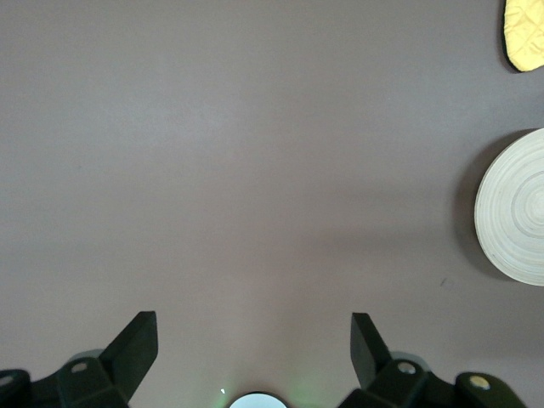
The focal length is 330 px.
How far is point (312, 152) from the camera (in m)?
0.619
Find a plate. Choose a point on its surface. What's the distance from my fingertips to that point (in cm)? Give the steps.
Where the fingertips would meet: at (254, 332), depth ~ 16.4 cm
Plate: at (513, 208), depth ~ 61.9 cm
Forward = object depth - fingertip depth = 61.9 - 16.4 = 45.5 cm
Right of the fingertips ~ 46.4 cm
Down from the fingertips ~ -6.1 cm
Distance = sqrt(forward**2 + right**2 + down**2) = sqrt(45.5**2 + 46.4**2 + (-6.1)**2) = 65.3 cm
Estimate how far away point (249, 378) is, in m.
0.704
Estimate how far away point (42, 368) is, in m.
0.706
